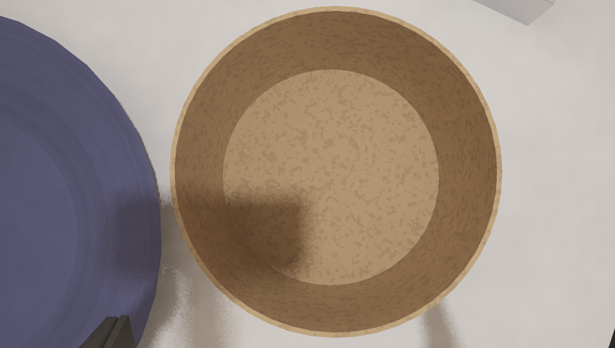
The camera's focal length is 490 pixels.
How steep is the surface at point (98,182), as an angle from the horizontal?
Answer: about 22 degrees
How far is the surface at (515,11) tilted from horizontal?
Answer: about 90 degrees
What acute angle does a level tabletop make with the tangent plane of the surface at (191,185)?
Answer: about 87 degrees
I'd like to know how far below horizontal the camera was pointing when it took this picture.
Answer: about 87 degrees
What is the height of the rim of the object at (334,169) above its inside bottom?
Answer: about 64 mm
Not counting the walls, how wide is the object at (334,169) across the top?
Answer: about 122 mm
